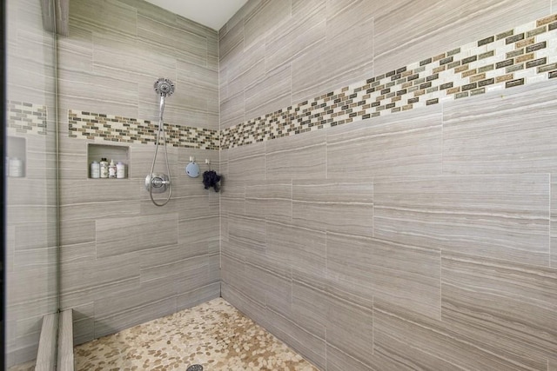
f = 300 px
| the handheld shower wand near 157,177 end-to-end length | 3 ft |
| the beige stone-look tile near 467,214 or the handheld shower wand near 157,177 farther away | the handheld shower wand |
